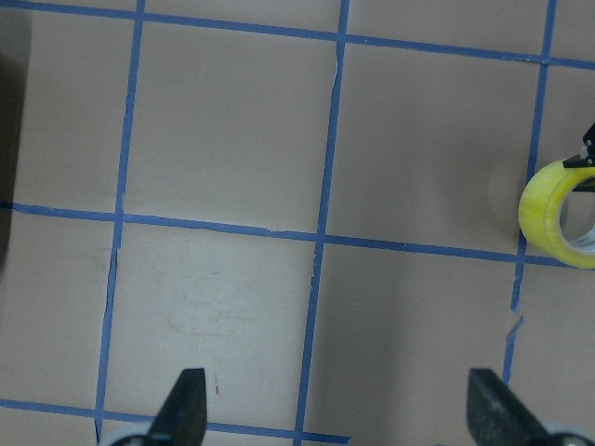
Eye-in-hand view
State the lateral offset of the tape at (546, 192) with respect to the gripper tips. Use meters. Right: 0.238 meters.
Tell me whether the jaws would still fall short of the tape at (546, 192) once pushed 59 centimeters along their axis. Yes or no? No.
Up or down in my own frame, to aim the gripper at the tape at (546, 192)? Up.
